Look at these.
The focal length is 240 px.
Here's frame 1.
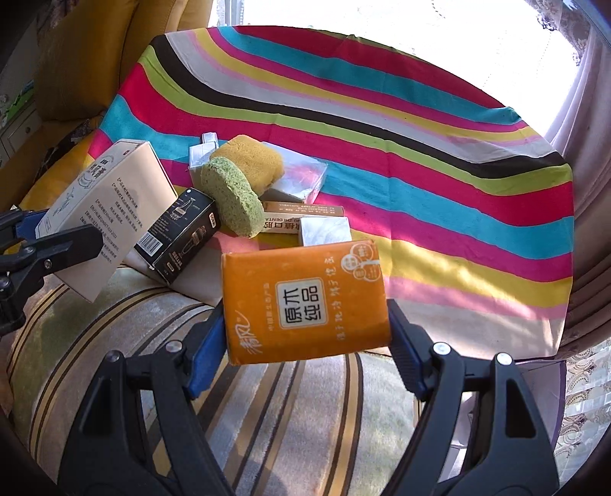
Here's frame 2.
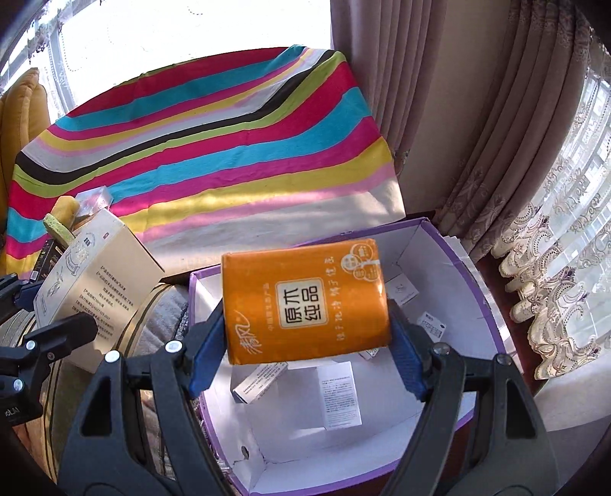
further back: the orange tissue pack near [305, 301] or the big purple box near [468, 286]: The big purple box.
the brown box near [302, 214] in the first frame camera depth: 21.0 cm.
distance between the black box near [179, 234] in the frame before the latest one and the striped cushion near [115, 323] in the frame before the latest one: 9.2 cm.
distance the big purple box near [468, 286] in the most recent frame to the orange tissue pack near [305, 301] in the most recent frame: 24.0 cm.
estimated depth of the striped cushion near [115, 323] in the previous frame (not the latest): 11.1 cm.
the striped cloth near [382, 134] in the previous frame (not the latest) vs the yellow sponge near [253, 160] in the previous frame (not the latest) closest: The yellow sponge.
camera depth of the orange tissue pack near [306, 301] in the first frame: 9.4 cm.
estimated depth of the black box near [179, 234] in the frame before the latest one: 17.4 cm.
